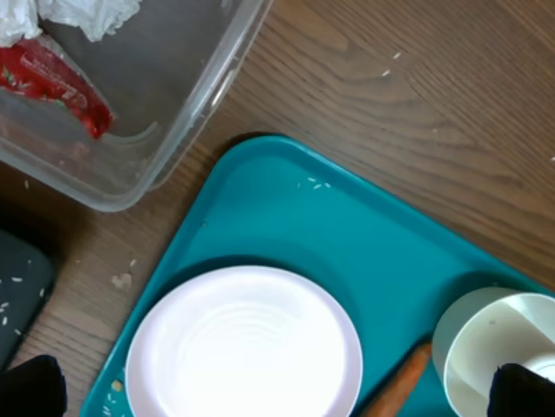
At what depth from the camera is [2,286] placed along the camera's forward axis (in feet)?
1.083

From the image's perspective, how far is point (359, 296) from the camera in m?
0.369

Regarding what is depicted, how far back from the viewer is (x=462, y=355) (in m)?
0.339

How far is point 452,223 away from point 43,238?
0.323 m

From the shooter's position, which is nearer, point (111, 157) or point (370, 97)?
point (111, 157)

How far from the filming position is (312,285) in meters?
0.345

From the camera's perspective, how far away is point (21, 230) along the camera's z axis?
329mm

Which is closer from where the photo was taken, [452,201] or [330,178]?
[330,178]

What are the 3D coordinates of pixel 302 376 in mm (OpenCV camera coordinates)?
(22, 141, 371)

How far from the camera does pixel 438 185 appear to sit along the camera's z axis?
361 millimetres

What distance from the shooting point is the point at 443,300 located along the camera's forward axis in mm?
380

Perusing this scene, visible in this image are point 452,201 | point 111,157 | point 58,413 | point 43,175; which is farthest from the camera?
point 452,201

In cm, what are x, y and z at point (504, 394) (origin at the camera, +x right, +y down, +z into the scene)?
(4.7, 3.8, 8.9)

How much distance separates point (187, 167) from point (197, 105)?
0.110 metres

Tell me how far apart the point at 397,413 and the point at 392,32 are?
12.70 inches

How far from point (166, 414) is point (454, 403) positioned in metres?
0.232

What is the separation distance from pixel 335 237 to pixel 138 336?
0.170 meters

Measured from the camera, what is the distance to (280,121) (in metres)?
0.337

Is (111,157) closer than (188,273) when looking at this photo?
Yes

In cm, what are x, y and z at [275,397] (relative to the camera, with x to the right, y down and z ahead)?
(-0.2, 16.0, 37.3)

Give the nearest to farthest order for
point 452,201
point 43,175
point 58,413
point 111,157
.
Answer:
point 58,413, point 43,175, point 111,157, point 452,201

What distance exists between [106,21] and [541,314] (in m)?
0.372

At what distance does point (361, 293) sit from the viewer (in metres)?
0.369
